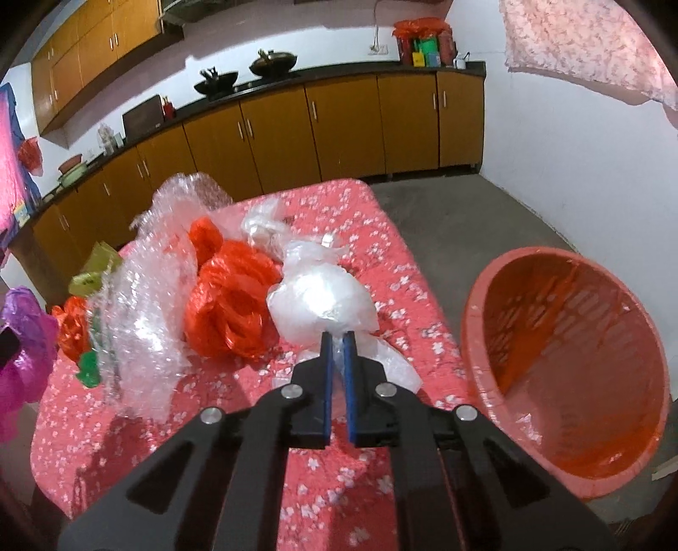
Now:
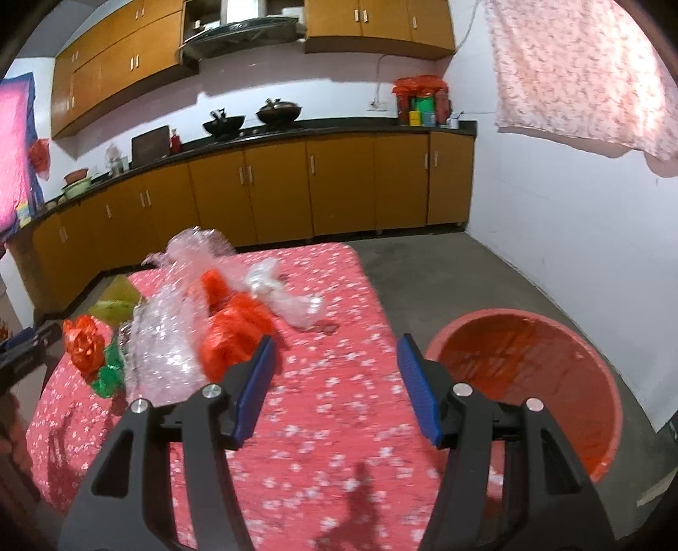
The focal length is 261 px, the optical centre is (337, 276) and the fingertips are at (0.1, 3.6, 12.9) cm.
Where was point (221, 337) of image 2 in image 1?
[205, 296]
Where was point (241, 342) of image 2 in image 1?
[232, 300]
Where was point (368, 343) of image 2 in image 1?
[395, 289]
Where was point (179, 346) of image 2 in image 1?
[151, 314]
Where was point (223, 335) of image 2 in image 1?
[208, 293]
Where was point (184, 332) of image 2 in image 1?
[158, 296]
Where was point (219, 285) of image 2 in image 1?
[210, 236]
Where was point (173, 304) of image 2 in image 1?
[149, 264]
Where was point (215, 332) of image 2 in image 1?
[199, 291]
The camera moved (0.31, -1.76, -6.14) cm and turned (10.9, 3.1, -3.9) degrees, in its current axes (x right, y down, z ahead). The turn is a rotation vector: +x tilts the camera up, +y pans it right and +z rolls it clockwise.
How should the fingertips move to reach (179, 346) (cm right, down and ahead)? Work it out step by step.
Same point in image 1: (151, 314)
Lens distortion: too large to triangulate
Depth by eye: about 17.9 cm
Right of the camera: about -12.9 cm
Down from the camera: about 5.7 cm
From the fingertips = (right, down, depth) - fingertips = (-12.9, 5.7, 17.9) - (0.1, 3.6, 12.9) = (-13.0, 2.1, 5.0) cm
Would the fingertips close on that exact spot? no
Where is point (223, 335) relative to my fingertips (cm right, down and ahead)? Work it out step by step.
Same point in image 1: (208, 293)
Lens distortion: small
Without the rotation = (208, 293) rotated by (-10.9, -3.1, 3.9) degrees = (183, 335)
Shift in x = 183 - 223 = -40 px
Pixels from centre = 183 - 337 = -154 px
Depth = (focal length * move right - pixels from centre * move ahead) / shift = (261 * 0.31 - (-154) * (-6.14)) / (-40) = (80.91 - 945.56) / (-40) = -864.65 / (-40) = 21.6 cm
Right of the camera: about -10.4 cm
Down from the camera: about 5.3 cm
From the fingertips = (right, down, depth) - fingertips = (-10.4, 5.3, 21.6) - (0.1, 3.6, 12.9) = (-10.5, 1.7, 8.7) cm
Would the fingertips close on that exact spot? no
